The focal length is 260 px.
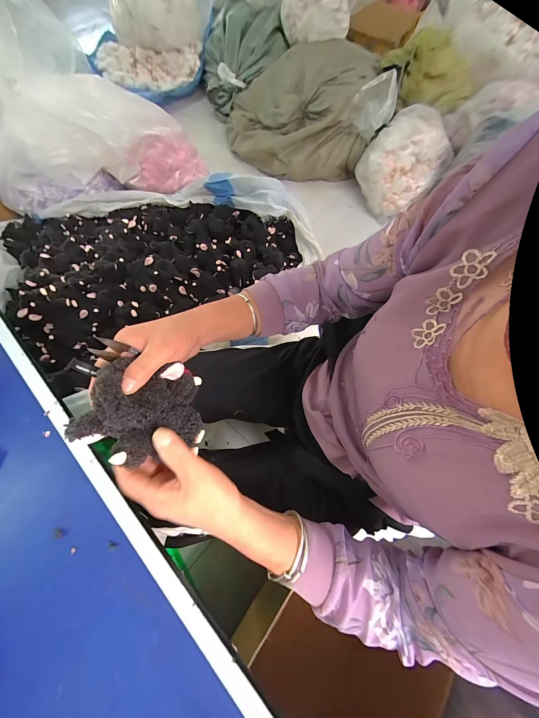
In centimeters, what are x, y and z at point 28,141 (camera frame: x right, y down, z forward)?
(-81.0, -73.1, 87.6)

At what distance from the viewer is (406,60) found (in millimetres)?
1139

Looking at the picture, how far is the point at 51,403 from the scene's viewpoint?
379 mm

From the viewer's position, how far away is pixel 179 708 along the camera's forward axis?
0.261m

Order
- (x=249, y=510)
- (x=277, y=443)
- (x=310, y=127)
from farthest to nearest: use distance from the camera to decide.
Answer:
(x=310, y=127), (x=277, y=443), (x=249, y=510)

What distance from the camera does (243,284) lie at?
3.494 ft

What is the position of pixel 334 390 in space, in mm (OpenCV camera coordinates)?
(103, 50, 412)

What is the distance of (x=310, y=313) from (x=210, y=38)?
183.7 centimetres

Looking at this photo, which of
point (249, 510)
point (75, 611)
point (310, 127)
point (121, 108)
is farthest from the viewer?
point (310, 127)

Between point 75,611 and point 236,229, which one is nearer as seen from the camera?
point 75,611

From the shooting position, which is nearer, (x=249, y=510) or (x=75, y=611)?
(x=249, y=510)

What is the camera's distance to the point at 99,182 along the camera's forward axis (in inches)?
43.58

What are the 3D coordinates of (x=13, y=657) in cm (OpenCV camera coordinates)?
(-27.3, 31.9, 27.8)

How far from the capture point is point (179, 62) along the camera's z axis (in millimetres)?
1517

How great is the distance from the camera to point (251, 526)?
0.842 ft

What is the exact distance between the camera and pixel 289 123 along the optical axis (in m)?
1.243

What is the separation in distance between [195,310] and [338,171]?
1.407 m

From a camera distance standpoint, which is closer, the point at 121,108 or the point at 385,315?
the point at 385,315

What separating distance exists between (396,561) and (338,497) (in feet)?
0.350

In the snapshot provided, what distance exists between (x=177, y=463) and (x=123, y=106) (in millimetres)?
1428

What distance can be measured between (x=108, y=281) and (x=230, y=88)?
4.475 feet

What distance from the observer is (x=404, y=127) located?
3.449 ft

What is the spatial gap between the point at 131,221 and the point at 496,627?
1.314 meters
